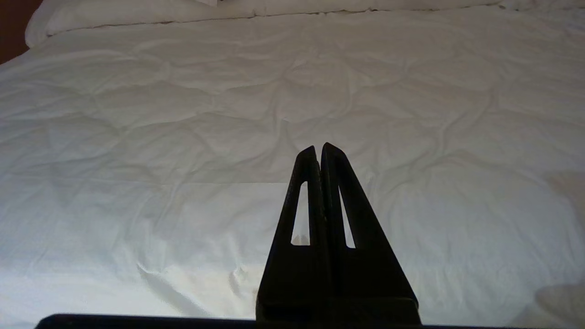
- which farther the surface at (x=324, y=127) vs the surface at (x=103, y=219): surface at (x=324, y=127)
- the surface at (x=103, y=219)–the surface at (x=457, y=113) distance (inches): 25.0
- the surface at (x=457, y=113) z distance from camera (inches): 22.7
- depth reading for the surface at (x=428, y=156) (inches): 19.1
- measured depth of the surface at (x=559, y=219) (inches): 15.4
